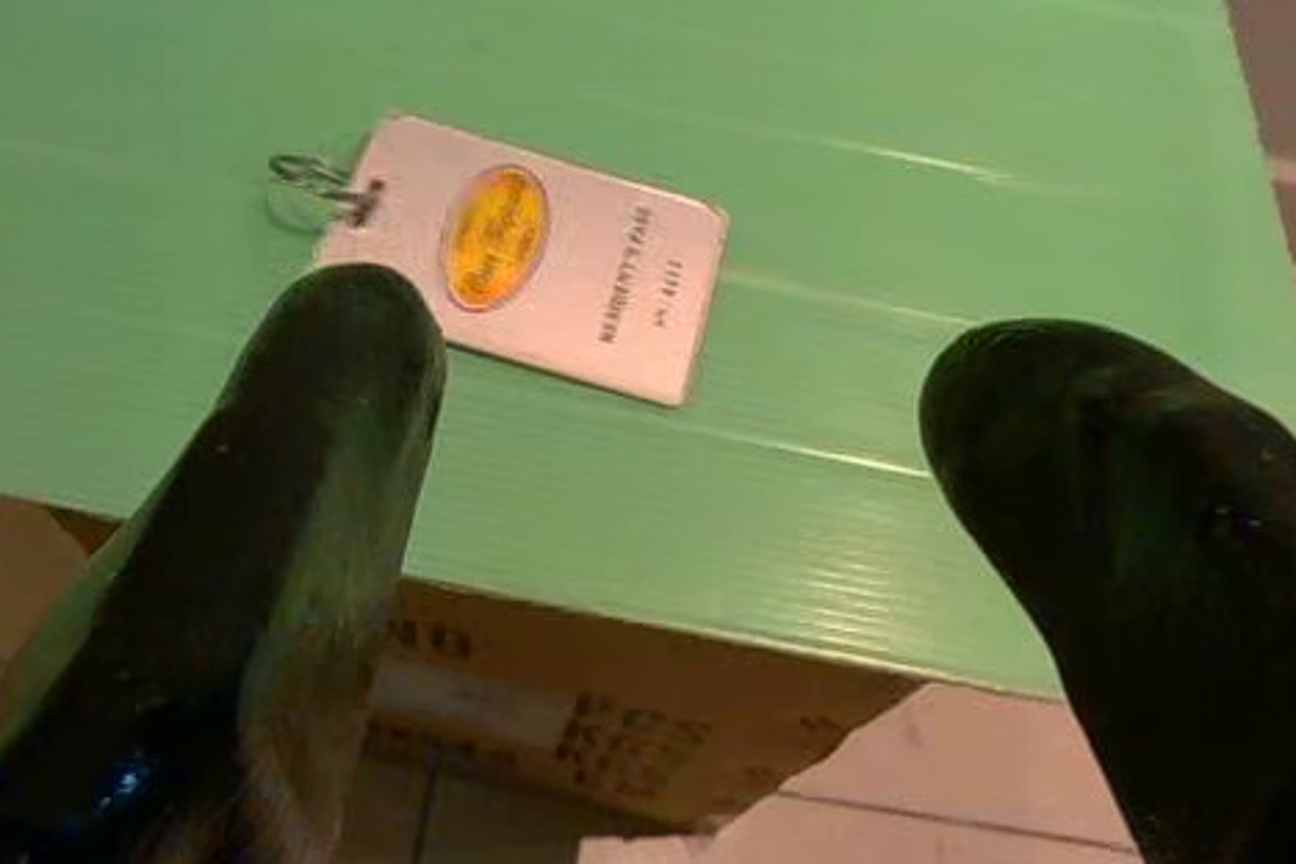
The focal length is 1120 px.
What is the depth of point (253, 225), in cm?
21.1
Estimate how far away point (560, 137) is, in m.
0.232
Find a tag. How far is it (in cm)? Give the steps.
Location: (527, 250)
Endpoints: (359, 206), (706, 310)
Size in pixels = √((706 - 359)² + (310 - 206)²) = 362 px
Real size ≈ 7.0 cm
Depth = focal length · real size / size in pixels = 1120 · 7.0 / 362 = 21.7 cm
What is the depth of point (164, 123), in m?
0.220
